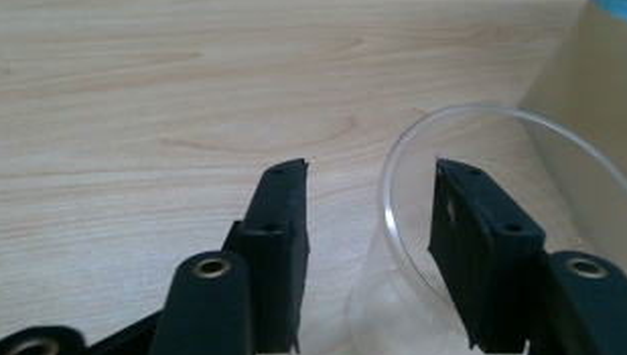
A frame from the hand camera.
Input: How do the spot at [92, 289] and the spot at [92, 143] compare, which is closer to the camera?
[A] the spot at [92, 143] [B] the spot at [92, 289]
Output: B
Input: How do the spot at [88, 268] and the spot at [597, 112] compare, which is closer to the camera?
[A] the spot at [597, 112] [B] the spot at [88, 268]
Output: B
Input: How do the spot at [35, 315] and the spot at [191, 57] compare, which is closer to the camera?
[A] the spot at [191, 57] [B] the spot at [35, 315]
Output: B
Input: please estimate depth for the spot at [315, 130]
[A] 23 centimetres [B] 11 centimetres [C] 50 centimetres [D] 108 centimetres
Output: A
Input: If you measured straight from the spot at [191, 57] to the spot at [315, 130] with a ruler, what would you get?
[A] 5 centimetres [B] 8 centimetres
Output: B
